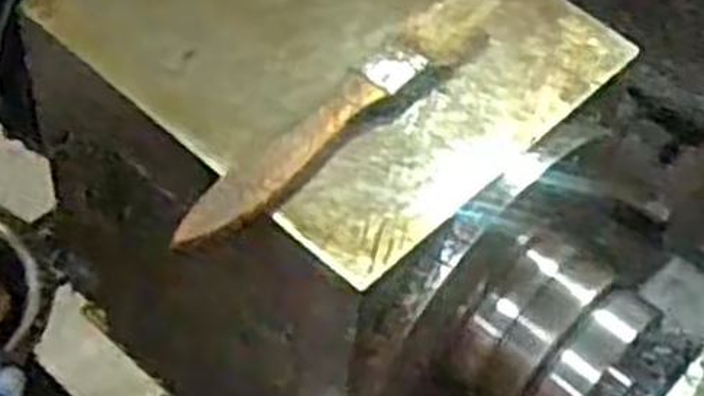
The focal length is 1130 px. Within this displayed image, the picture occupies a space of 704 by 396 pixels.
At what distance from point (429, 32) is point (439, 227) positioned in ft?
0.25

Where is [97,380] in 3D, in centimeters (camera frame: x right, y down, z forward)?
(-14.5, 10.4, 64.9)

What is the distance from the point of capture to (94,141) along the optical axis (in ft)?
1.43

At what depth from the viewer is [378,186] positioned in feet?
1.23

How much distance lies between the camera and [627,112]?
2.244ft

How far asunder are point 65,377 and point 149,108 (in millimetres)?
300

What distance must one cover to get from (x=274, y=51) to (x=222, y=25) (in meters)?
0.02

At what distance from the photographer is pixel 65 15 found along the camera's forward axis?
1.322ft

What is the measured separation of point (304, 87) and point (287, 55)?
15 millimetres

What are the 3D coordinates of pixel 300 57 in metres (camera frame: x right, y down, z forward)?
(-0.019, -0.052, 0.415)

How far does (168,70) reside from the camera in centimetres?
39.5

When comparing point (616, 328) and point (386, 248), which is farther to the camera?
point (616, 328)

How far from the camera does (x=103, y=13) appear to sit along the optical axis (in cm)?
40.4

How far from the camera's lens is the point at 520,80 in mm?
407

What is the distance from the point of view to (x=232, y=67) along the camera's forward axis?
1.325 ft

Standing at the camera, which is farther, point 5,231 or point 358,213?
point 5,231

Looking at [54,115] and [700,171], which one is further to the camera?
[700,171]

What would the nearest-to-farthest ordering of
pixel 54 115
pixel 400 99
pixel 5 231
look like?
pixel 400 99 → pixel 54 115 → pixel 5 231

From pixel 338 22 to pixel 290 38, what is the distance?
2.1 cm

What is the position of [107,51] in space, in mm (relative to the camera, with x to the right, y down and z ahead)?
(-85, -51, 394)

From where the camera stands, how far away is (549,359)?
1.305 ft

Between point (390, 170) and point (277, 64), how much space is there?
6.4cm

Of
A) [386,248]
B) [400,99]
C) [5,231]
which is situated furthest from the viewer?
[5,231]
